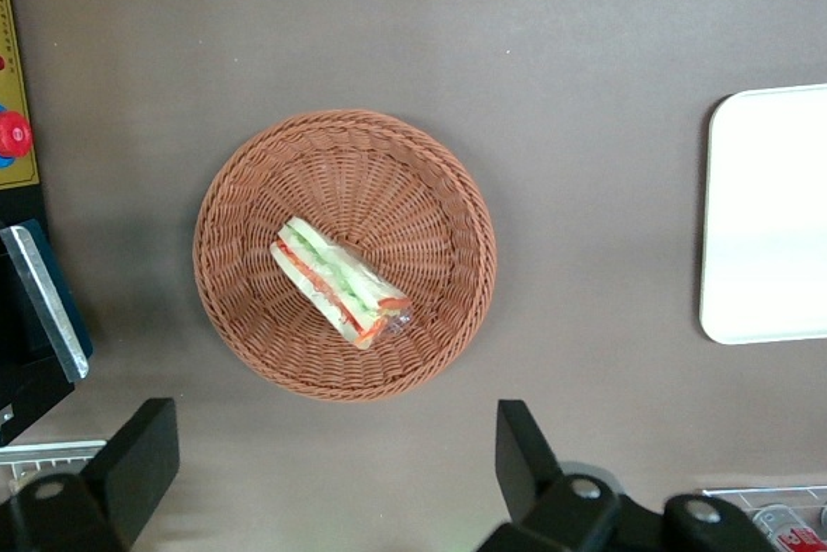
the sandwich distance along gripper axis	32.4 centimetres.
